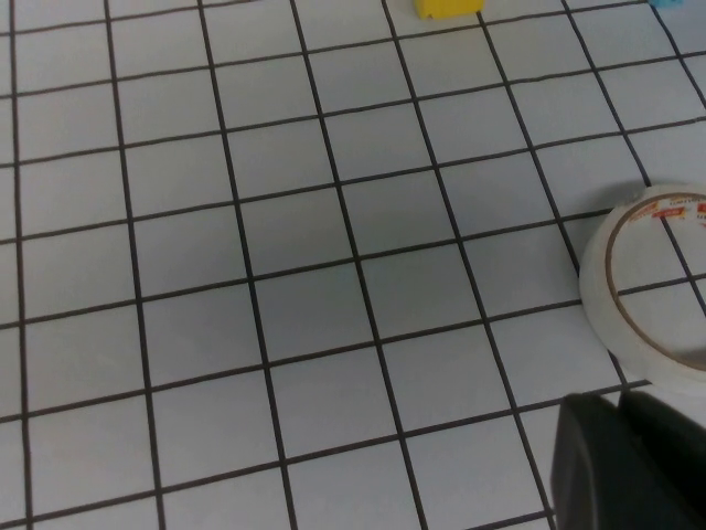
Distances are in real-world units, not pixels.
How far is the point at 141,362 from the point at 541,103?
23.6cm

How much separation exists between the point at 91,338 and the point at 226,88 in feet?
0.476

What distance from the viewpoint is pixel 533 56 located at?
0.366 m

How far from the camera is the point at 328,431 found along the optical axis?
277mm

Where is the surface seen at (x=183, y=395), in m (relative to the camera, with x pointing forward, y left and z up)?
(0.280, 0.072, -0.051)

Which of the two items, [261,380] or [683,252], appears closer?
[261,380]

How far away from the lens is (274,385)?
0.931 feet

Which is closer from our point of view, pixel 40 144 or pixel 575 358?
pixel 575 358

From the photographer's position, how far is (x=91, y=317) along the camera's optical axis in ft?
0.964

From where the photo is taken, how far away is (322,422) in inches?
10.95

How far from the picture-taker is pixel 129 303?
29.7cm

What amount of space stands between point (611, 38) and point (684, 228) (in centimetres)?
12.1

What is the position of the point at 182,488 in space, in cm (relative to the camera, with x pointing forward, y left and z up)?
(26.5, 6.8, -8.5)

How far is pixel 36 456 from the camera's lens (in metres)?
0.268

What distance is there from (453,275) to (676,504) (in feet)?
0.764

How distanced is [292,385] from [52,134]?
0.176 m

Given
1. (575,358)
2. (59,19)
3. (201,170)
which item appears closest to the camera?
(575,358)

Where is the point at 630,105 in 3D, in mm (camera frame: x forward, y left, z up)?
(354, -144, 87)

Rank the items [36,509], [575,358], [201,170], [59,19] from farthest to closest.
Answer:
[59,19] → [201,170] → [575,358] → [36,509]

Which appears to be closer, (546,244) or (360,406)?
(360,406)

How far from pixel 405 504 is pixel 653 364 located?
0.116 meters

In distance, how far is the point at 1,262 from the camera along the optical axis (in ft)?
0.995

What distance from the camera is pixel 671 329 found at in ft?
0.987
